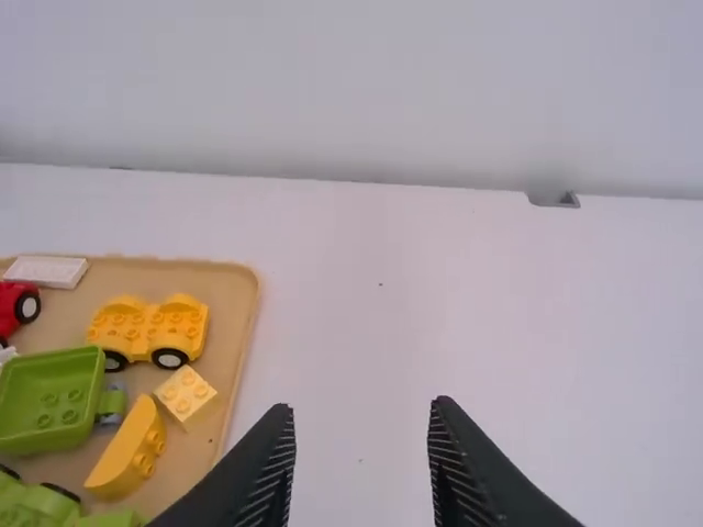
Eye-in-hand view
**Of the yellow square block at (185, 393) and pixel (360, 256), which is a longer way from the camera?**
pixel (360, 256)

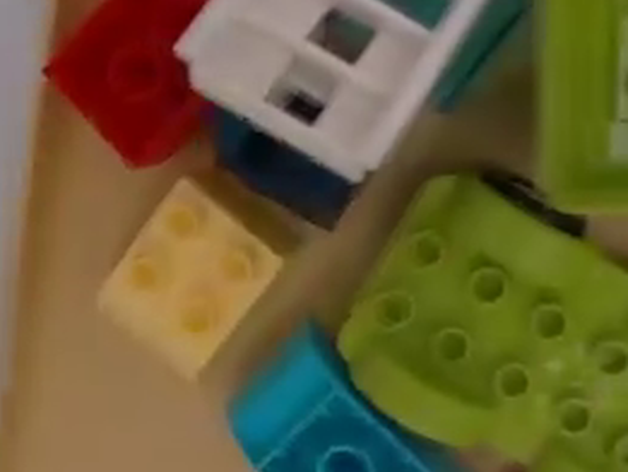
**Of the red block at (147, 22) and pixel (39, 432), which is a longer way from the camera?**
pixel (39, 432)

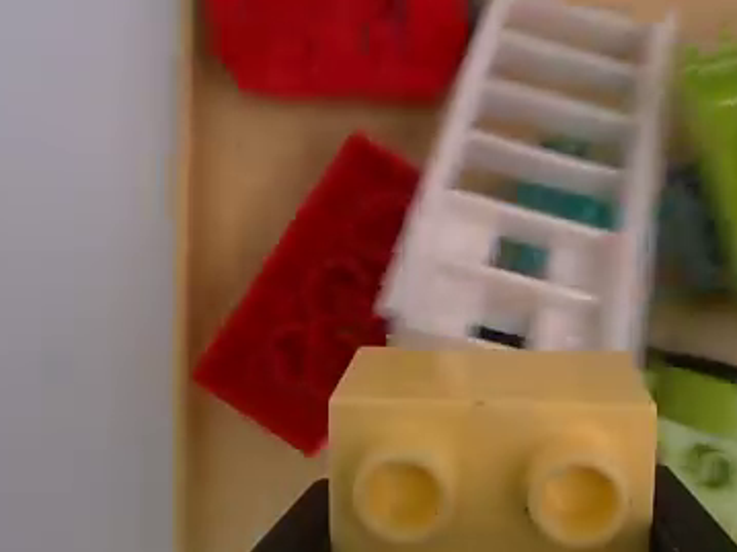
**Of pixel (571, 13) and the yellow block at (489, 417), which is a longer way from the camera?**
pixel (571, 13)

